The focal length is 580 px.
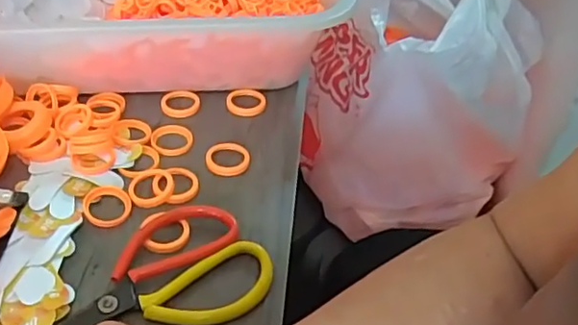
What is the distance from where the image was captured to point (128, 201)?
1.367 feet

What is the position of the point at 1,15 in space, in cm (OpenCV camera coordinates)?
(-24.4, -12.6, 46.4)

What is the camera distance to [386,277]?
32.6 centimetres

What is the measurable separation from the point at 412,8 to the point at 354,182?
20.4 centimetres

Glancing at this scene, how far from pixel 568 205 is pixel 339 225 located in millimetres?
487

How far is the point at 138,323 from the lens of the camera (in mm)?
345

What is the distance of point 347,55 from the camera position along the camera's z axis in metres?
0.70

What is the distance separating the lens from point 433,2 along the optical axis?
0.66m

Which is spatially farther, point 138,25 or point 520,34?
point 520,34

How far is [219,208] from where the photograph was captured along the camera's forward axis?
1.366ft

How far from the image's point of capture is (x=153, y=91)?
52.6 cm

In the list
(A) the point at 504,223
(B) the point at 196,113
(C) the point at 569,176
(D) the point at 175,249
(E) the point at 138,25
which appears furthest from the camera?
(B) the point at 196,113

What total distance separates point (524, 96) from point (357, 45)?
0.17 meters

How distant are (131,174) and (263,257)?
0.13 metres

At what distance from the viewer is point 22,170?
0.44 meters

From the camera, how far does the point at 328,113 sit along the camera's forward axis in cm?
72.9

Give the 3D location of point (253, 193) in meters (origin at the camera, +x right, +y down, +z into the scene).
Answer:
(-0.028, 0.024, 0.441)

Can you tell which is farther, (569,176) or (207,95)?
(207,95)

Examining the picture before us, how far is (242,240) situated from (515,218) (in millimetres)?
163

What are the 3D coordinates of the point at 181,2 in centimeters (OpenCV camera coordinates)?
(-9.7, -14.3, 51.4)

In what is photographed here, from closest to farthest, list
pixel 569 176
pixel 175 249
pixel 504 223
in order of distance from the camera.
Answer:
pixel 569 176, pixel 504 223, pixel 175 249

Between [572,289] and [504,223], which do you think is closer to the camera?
[572,289]

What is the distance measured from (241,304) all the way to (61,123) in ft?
0.77
